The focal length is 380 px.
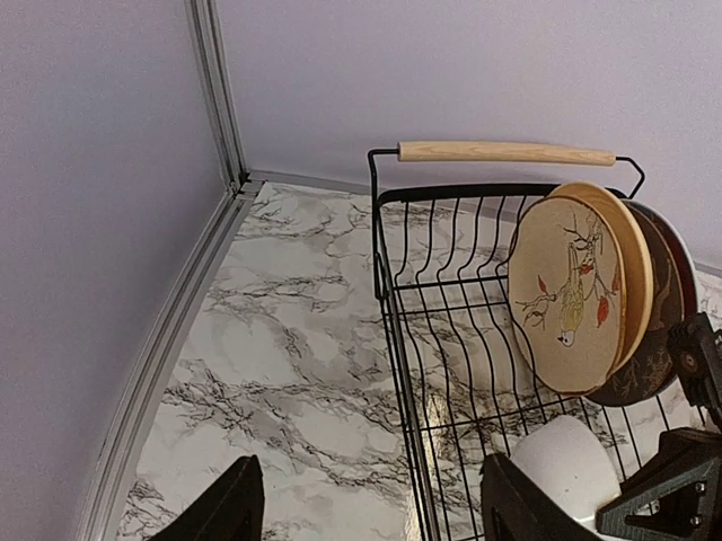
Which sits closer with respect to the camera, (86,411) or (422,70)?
(86,411)

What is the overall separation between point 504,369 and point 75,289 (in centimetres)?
47.7

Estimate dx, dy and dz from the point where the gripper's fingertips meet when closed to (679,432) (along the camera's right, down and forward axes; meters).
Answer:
(0.207, 0.050, 0.088)

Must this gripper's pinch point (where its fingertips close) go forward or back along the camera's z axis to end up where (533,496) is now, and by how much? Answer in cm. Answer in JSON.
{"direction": "back", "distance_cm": 2.7}

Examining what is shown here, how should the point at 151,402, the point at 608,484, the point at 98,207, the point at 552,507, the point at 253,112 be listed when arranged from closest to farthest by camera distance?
the point at 552,507
the point at 608,484
the point at 98,207
the point at 151,402
the point at 253,112

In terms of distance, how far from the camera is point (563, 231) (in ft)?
1.118

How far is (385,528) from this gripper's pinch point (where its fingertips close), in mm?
289

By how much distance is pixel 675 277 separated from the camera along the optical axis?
247mm

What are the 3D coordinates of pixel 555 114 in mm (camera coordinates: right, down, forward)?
(246, -215, 426)

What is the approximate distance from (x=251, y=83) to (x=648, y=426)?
0.708 m

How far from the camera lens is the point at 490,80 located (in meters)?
0.415

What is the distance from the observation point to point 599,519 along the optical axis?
0.495 ft

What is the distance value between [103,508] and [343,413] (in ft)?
0.981

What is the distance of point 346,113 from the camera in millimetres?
499

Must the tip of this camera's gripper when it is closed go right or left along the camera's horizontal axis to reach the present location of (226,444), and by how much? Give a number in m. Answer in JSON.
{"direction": "left", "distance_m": 0.148}

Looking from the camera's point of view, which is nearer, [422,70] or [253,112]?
[422,70]

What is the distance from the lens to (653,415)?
37.5cm

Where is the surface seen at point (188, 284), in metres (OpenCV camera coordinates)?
(-0.246, 0.008, 0.487)

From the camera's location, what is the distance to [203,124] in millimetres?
496

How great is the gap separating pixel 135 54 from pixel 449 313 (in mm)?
466

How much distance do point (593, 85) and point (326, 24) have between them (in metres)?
0.341

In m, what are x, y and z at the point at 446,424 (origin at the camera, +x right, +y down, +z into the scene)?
(0.083, 0.154, 0.377)

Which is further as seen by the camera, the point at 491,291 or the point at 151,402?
the point at 491,291

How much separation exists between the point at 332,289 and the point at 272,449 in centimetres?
20.5

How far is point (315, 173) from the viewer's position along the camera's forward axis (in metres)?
0.597

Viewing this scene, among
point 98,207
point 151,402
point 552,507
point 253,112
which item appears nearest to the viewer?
point 552,507

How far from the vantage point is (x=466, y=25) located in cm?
36.5
